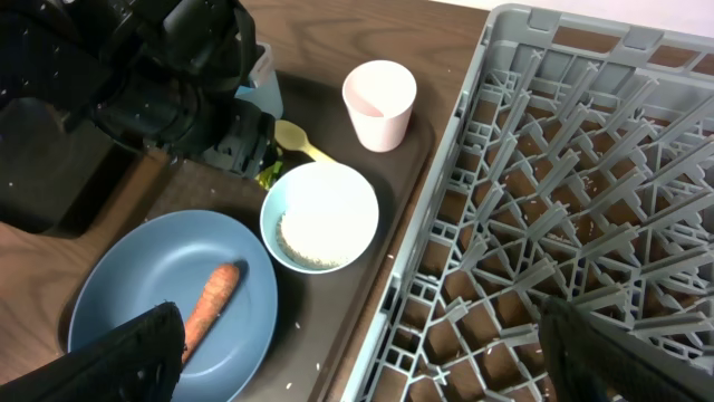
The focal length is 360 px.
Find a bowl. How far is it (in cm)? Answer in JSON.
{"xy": [324, 197], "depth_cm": 40.7}
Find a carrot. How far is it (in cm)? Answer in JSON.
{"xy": [221, 284], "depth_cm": 36.5}
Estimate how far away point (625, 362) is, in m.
0.066
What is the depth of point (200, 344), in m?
0.364
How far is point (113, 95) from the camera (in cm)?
23.1
